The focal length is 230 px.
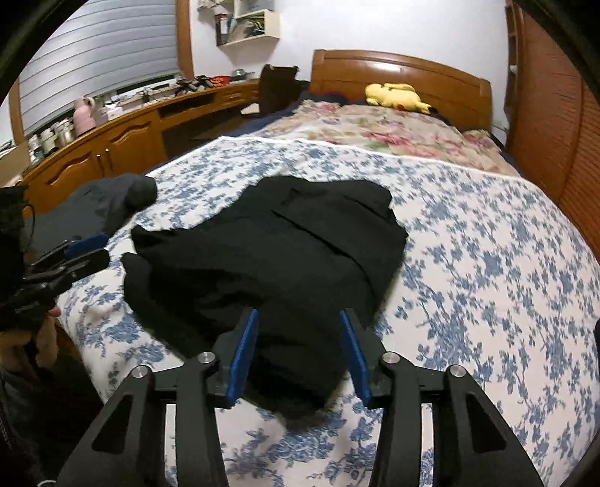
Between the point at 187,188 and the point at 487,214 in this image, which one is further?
the point at 187,188

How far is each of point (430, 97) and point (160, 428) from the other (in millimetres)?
1955

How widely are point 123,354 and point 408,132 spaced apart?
1310 mm

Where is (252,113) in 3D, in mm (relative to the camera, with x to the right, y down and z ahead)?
(-322, -1015, 1417)

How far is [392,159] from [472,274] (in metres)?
0.467

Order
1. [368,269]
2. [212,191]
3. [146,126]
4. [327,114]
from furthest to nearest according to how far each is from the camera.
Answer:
1. [327,114]
2. [146,126]
3. [212,191]
4. [368,269]

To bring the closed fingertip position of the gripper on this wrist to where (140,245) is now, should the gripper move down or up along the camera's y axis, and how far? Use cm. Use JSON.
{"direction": "up", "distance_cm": 4.6}

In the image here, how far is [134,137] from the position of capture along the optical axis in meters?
0.876

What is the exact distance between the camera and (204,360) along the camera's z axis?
0.233 feet

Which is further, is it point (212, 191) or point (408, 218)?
point (212, 191)

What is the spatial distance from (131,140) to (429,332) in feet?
4.540

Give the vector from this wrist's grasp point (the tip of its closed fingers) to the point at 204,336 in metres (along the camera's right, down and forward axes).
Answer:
(-0.082, 0.033, 0.053)

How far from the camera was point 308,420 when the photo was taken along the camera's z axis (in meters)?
0.157

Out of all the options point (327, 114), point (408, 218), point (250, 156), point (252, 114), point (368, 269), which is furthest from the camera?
point (252, 114)

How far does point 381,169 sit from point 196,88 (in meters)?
1.557

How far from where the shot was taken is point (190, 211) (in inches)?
16.88

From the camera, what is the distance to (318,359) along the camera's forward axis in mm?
150

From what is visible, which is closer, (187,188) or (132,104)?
(187,188)

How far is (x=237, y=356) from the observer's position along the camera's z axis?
3.06 inches

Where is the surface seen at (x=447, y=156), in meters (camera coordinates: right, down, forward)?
(0.568, -0.380, 0.692)

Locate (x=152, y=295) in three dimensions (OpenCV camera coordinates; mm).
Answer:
(-144, 39, 196)

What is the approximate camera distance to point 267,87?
42.97 inches

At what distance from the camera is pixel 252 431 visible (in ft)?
0.495

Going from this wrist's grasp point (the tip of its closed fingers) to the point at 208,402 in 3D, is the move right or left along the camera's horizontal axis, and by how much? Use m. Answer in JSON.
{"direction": "left", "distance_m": 0.028}

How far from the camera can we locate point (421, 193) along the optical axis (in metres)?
0.460

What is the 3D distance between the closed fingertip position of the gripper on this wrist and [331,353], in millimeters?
47

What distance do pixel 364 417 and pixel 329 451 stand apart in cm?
4.3
